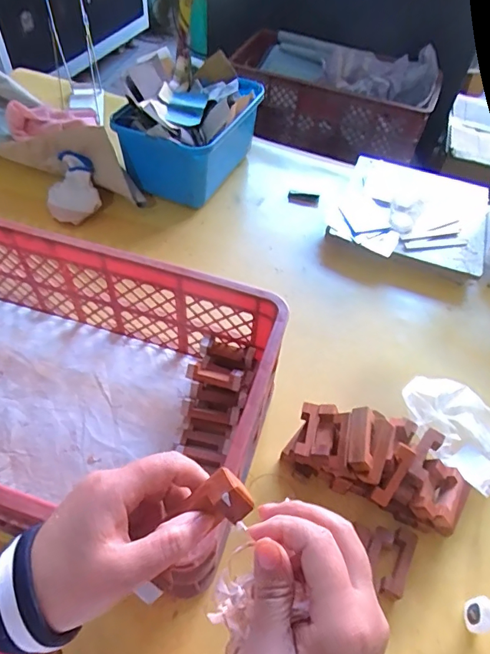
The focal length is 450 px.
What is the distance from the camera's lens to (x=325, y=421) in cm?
58.6

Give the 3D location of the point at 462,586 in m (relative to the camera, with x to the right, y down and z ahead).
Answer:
(0.258, 0.308, 0.535)

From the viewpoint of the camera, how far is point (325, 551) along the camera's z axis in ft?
0.710

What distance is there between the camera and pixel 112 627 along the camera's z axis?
0.486 meters

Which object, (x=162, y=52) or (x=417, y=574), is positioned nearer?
(x=417, y=574)

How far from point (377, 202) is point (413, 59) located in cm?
73.8

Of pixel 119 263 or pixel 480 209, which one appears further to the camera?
pixel 480 209

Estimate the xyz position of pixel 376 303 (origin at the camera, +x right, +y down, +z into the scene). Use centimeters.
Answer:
(24.1, -4.3, 82.6)

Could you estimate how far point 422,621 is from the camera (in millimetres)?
508

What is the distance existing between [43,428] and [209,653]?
1.124 feet

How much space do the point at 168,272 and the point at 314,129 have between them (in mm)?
1041

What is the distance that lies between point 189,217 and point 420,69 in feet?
3.158

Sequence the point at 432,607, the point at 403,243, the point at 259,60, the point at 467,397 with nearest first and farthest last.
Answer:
1. the point at 432,607
2. the point at 467,397
3. the point at 403,243
4. the point at 259,60

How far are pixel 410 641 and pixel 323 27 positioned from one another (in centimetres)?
172.6

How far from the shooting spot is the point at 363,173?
972 mm

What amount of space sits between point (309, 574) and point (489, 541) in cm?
47.4

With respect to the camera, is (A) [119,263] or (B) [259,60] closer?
(A) [119,263]

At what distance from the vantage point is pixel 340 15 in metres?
1.498

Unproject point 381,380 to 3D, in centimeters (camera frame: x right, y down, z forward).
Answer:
(22.1, 8.7, 72.6)

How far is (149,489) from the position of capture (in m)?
0.253

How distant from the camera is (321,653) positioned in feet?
0.634

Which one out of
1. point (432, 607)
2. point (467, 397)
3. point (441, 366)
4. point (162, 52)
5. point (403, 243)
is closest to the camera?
point (432, 607)

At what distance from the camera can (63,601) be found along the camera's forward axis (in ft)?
0.719
